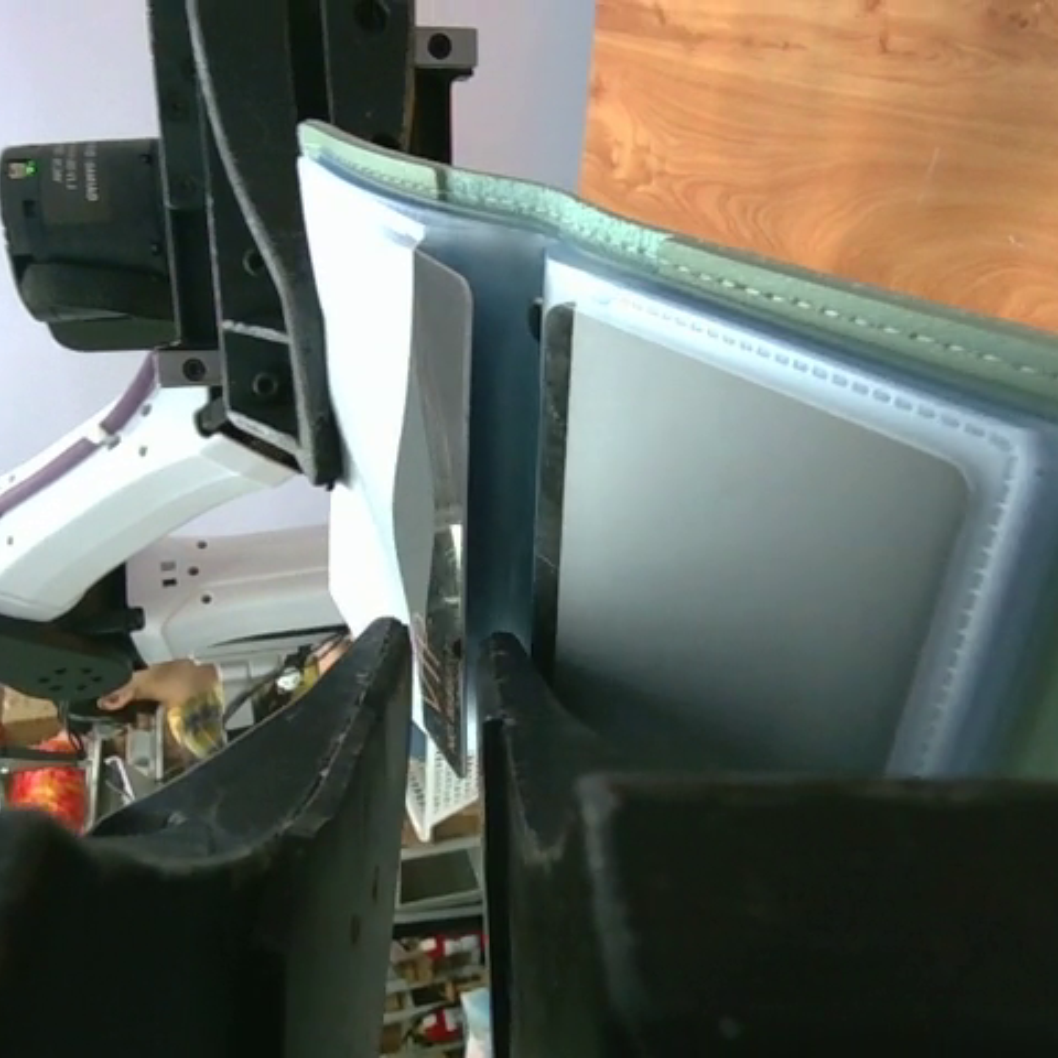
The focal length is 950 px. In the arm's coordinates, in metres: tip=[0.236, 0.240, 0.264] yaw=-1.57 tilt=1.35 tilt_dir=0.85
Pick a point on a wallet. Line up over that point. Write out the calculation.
Wallet: pixel (862, 519)
Where the gripper would land: right of the image
Gap right in the image ≈ 0.066 m (measured parallel to the ground, though from here the point appears left of the landing spot)
Gap up in the image ≈ 0.029 m
Image right, in the arm's axes = (cos(yaw), sin(yaw)) = (cos(-1.57), sin(-1.57)) = (0.001, -1.000)
Image up, in the arm's axes = (-sin(yaw), cos(yaw)) = (1.000, 0.001)
Move = gap right × image right + gap up × image up = 0.066 × (0.001, -1.000) + 0.029 × (1.000, 0.001) = (0.029, -0.066) m
Goal = tip + move = (0.236, 0.240) + (0.029, -0.066) = (0.265, 0.174) m
Length of the move = √(0.029² + (-0.066)²) = 0.072 m
Lined up to begin with (within 0.02 m)? 0.072 ≥ 0.02, so no
